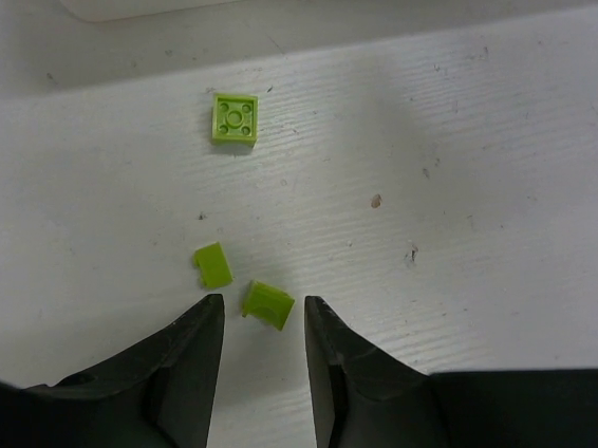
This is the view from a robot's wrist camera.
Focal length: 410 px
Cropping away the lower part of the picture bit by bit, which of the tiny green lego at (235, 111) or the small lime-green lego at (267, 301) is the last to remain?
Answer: the tiny green lego
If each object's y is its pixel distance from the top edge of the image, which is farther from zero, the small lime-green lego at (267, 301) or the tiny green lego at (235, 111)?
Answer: the small lime-green lego
